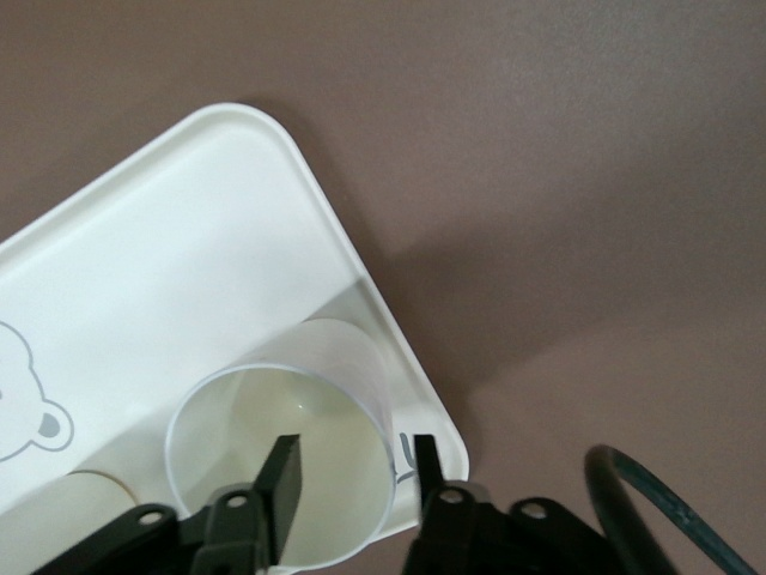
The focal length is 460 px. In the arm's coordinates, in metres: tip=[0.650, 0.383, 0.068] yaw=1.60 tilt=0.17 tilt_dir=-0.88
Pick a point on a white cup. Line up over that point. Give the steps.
White cup: at (350, 466)
Where the gripper would land: (379, 384)
Gap right in the picture ~ -0.005 m
Gap up in the picture ~ -0.016 m
Picture right, in the arm's axes = (cos(yaw), sin(yaw)) = (cos(1.60), sin(1.60)) = (-0.029, 1.000)
Picture up, in the arm's axes = (-sin(yaw), cos(yaw)) = (-1.000, -0.029)
Move = gap right * picture right + gap up * picture up = -0.005 * (-0.029, 1.000) + (-0.016) * (-1.000, -0.029) = (0.016, -0.005) m
Goal = tip + move = (0.650, 0.383) + (0.016, -0.005) = (0.666, 0.378) m
Length of the move = sqrt(0.016**2 + (-0.005)**2) = 0.017 m
Lined up before the move (within 0.02 m)? 0.017 < 0.02, so yes
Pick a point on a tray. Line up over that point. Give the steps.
Tray: at (208, 242)
Where the gripper would land: (379, 384)
Gap right in the picture ~ -0.079 m
Gap up in the picture ~ 0.069 m
Picture right, in the arm's axes = (cos(yaw), sin(yaw)) = (cos(1.60), sin(1.60)) = (-0.029, 1.000)
Picture up, in the arm's axes = (-sin(yaw), cos(yaw)) = (-1.000, -0.029)
Move = gap right * picture right + gap up * picture up = -0.079 * (-0.029, 1.000) + 0.069 * (-1.000, -0.029) = (-0.067, -0.081) m
Goal = tip + move = (0.650, 0.383) + (-0.067, -0.081) = (0.583, 0.302) m
Length of the move = sqrt((-0.067)**2 + (-0.081)**2) = 0.105 m
Lined up before the move (within 0.02 m)? 0.105 >= 0.02, so no
